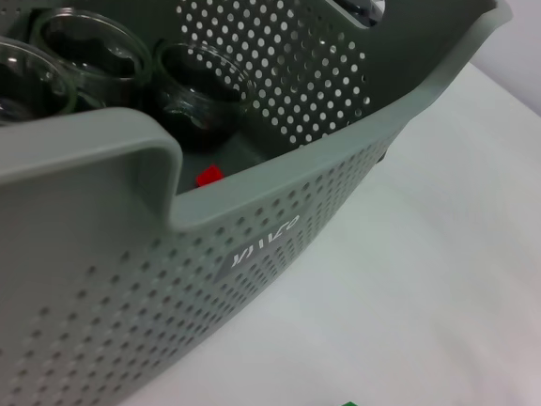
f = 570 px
Operator: Determine whether the surface at (234,336) is positioned at a distance of less than 0.7m from the camera.
Robot: yes
Operator: From the camera's point of view, is the surface at (517,223) more than 0.33m away?
Robot: yes
Operator: The surface at (363,366) — depth, in meters? A rough figure will do. Number only.
Robot: 0.35
